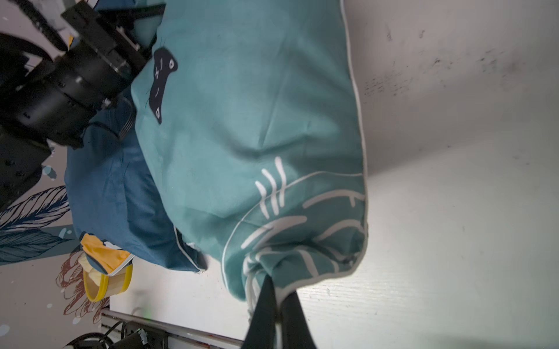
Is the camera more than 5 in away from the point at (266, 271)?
No
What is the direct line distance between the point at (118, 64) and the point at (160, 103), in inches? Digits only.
3.1
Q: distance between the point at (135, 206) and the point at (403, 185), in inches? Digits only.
16.1
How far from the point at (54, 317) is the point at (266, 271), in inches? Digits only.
34.8
